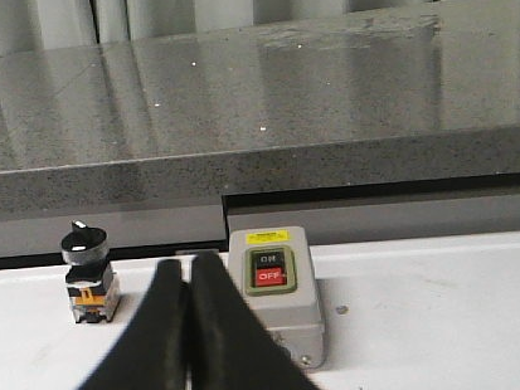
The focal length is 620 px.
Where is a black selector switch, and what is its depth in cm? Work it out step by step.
Location: (86, 273)
Endpoints: (84, 224), (97, 321)
Apparent span = √((97 − 84)² + (321 − 224)²) = 98 px
Physical span ≈ 7.4 cm
Distance from the camera = focal length × physical span / apparent span = 620 × 7.4 / 98 = 46.8 cm
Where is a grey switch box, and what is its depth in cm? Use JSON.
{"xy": [276, 308], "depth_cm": 37.6}
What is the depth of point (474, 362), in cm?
37.7
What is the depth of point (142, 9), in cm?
110.6
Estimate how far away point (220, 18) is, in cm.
112.8
